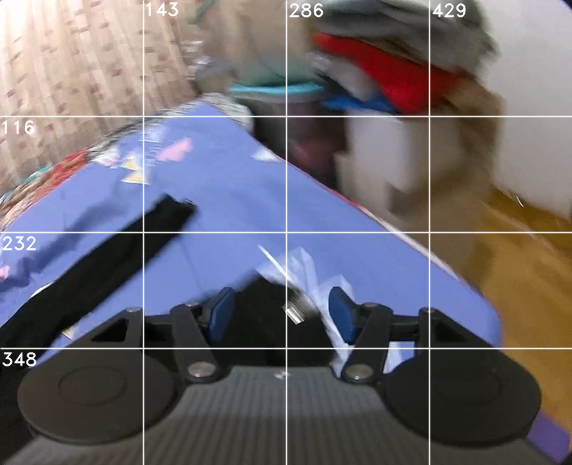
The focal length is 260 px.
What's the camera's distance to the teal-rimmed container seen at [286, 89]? The teal-rimmed container seen at [286, 89] sits about 47.5 centimeters away.
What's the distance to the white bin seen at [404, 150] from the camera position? I'd estimate 33.6 centimeters.
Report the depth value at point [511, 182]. About 89.8 centimeters.
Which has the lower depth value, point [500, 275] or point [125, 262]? Going with point [125, 262].
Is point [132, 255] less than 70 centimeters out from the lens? Yep.
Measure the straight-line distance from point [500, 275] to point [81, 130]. They're about 195.9 centimeters apart.
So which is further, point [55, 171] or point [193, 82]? Point [193, 82], I'd say.
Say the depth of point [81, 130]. Point [81, 130] sits about 104.0 centimeters away.
